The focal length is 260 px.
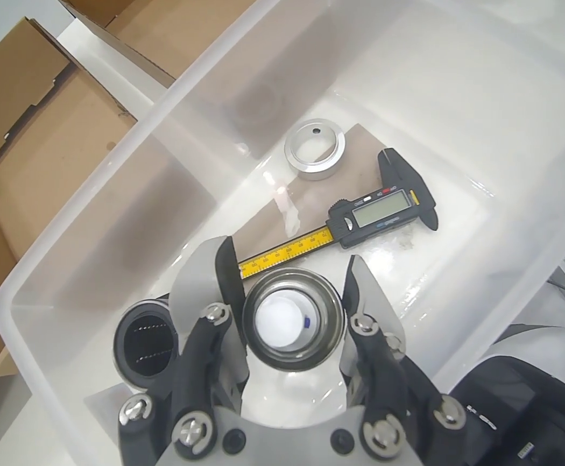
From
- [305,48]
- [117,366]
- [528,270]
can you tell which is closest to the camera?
[528,270]

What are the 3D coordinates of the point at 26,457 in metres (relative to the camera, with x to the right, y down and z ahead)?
(-0.254, 0.217, 0.208)

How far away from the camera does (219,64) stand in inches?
6.01

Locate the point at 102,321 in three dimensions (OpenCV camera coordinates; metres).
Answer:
(-0.139, 0.068, 0.191)

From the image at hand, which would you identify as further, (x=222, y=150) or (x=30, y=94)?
(x=30, y=94)

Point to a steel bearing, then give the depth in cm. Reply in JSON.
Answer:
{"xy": [334, 320], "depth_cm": 11.1}

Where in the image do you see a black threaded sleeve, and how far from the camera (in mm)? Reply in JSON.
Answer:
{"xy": [146, 343], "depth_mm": 148}

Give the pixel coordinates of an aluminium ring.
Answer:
(314, 147)

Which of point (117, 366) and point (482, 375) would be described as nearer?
point (117, 366)

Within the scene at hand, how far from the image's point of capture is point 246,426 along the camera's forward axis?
58 millimetres

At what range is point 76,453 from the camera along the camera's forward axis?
0.10 meters

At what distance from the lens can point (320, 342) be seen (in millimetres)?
108

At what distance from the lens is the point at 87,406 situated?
125 mm

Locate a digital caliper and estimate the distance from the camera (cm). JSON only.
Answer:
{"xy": [357, 220], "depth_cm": 18.7}

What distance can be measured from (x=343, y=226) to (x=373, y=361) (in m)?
0.12

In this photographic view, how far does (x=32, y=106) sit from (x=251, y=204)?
339 mm

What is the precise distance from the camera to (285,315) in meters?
0.11

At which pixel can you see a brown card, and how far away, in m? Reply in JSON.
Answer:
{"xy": [348, 173], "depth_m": 0.217}

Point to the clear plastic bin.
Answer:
[126, 189]

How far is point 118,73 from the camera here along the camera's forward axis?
1.043 feet

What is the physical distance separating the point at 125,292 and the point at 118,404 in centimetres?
9.3

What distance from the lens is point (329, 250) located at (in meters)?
0.20

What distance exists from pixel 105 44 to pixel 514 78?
0.44 m
